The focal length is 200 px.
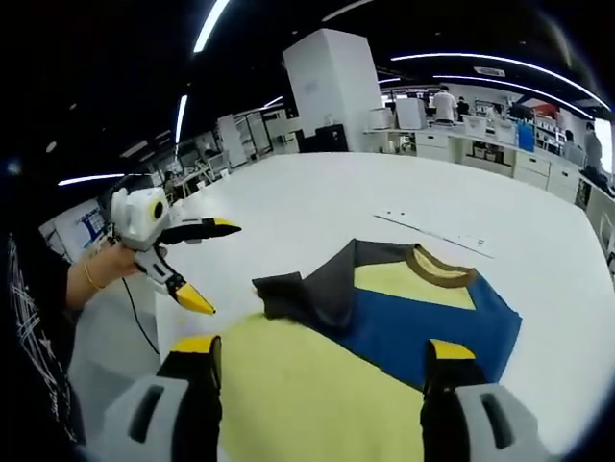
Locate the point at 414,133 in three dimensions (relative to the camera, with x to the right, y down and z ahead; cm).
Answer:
(107.1, -127.1, 182.6)

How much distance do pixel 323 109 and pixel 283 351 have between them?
3083mm

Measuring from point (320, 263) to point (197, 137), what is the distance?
21.132 ft

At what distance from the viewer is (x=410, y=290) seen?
0.906ft

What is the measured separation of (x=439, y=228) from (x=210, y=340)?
0.444 metres

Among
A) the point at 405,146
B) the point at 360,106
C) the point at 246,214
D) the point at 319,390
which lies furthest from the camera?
the point at 405,146

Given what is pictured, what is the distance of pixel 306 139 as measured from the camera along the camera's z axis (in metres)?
2.752

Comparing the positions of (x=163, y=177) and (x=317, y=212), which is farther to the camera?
(x=163, y=177)

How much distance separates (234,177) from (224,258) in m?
1.186

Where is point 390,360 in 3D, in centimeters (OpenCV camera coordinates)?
(8.4, 13.3, 20.0)

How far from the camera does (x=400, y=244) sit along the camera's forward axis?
365mm

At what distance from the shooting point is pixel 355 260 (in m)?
0.360

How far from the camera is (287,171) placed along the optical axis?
1.086 m

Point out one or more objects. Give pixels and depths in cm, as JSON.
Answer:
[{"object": "T-shirt", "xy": [384, 308], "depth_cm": 26.3}]

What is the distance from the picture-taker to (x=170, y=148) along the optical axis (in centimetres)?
424.7

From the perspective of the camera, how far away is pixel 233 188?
1.098 meters

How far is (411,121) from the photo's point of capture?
1.807m
